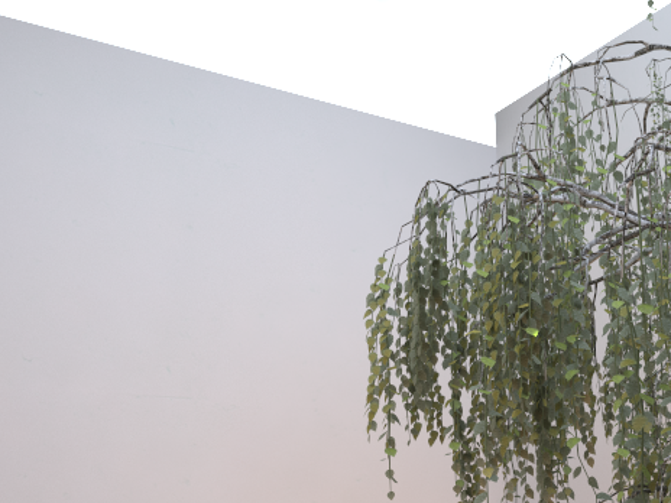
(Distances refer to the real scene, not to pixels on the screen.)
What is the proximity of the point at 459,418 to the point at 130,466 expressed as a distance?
185cm

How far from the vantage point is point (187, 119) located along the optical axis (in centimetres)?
476

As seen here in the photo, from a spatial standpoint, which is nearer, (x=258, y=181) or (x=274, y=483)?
(x=274, y=483)

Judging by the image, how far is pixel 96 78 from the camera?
465 cm

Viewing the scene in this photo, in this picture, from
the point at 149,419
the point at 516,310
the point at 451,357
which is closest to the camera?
the point at 516,310

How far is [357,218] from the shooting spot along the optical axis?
16.2 ft

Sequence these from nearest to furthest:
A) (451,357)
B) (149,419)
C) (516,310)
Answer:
(516,310) < (451,357) < (149,419)

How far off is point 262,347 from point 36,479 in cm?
84

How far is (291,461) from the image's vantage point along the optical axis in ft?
14.8

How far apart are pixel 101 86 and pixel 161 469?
51.1 inches

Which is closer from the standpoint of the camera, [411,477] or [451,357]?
[451,357]

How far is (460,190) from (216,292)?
2.00 metres

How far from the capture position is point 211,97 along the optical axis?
4824 millimetres

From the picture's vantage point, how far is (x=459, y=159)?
5274 mm

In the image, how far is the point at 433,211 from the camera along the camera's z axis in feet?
8.55

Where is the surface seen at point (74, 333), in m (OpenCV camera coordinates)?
(-0.77, 0.27, 4.33)

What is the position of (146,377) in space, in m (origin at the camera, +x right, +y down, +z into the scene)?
(-0.58, 0.42, 4.39)

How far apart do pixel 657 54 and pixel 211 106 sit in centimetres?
158

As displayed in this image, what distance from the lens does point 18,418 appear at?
13.7 ft

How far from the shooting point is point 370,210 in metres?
4.99

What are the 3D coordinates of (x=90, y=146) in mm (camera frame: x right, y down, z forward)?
(-754, -325, 4560)

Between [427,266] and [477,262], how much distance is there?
23 centimetres

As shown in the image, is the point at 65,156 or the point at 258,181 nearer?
the point at 65,156
